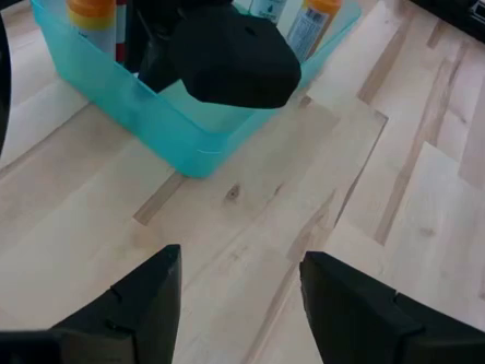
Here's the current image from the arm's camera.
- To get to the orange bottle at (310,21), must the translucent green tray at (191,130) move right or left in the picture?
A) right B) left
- A
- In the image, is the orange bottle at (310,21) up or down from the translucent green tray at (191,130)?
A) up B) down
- A
